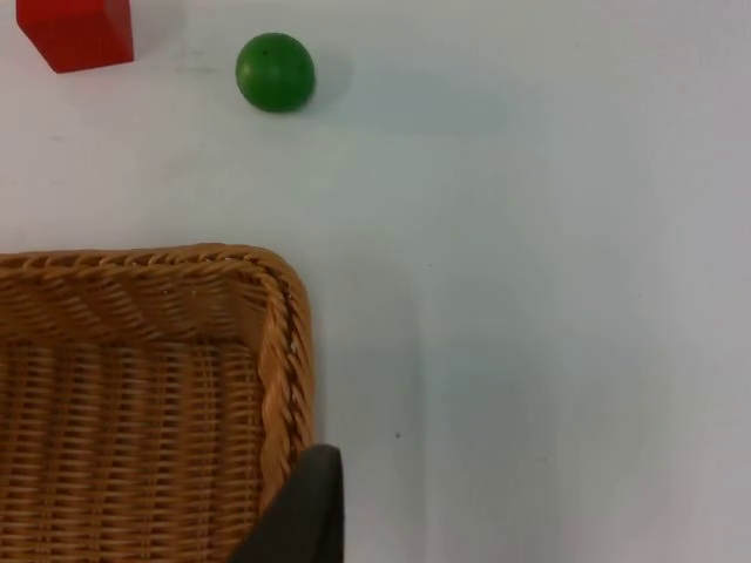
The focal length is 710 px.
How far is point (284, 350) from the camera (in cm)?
31.7
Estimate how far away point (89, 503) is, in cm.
35.1
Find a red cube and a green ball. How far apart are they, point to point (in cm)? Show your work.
Red cube: at (75, 33), depth: about 41.5 cm
Green ball: at (276, 72), depth: about 40.2 cm
Difference in the image plane: about 12.0 cm
Depth difference = 41.5 - 40.2 = 1.3 cm
Straight-line distance = sqrt(difference in the image plane^2 + depth difference^2) = sqrt(12.0^2 + 1.3^2) = 12.1 cm
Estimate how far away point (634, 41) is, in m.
0.441
